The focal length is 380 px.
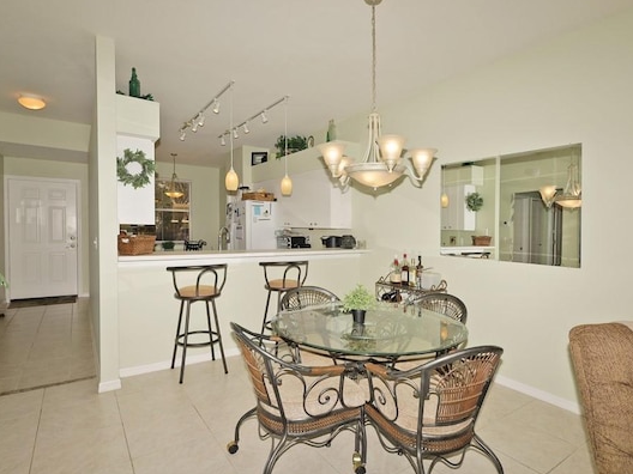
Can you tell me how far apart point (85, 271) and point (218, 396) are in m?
5.27

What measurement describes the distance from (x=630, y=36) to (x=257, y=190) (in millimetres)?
5119

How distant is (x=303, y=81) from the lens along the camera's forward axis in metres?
3.91

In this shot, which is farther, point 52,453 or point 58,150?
point 58,150

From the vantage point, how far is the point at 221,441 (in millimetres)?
2376

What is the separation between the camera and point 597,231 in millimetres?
2684

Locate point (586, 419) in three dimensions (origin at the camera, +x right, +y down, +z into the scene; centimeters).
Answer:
(103, 70, 142)

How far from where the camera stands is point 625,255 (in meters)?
2.55

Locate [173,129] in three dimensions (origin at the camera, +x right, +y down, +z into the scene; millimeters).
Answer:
(-2162, -1619, 5769)

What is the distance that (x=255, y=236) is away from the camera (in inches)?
240

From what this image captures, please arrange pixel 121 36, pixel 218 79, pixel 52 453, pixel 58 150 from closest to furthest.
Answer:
pixel 52 453, pixel 121 36, pixel 218 79, pixel 58 150

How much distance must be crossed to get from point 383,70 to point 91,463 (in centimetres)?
372

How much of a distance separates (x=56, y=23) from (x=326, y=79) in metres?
2.25

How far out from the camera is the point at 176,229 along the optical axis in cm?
848

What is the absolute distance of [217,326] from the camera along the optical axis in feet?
11.7

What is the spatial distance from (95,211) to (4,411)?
168cm

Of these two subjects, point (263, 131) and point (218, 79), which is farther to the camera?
point (263, 131)

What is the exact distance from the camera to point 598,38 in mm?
2677

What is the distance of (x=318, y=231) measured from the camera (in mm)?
5924

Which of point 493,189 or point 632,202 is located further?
point 493,189

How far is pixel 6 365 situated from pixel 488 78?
5.18 metres

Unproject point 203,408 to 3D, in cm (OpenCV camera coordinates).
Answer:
(-84, 127, 278)

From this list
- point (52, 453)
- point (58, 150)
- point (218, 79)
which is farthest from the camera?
point (58, 150)
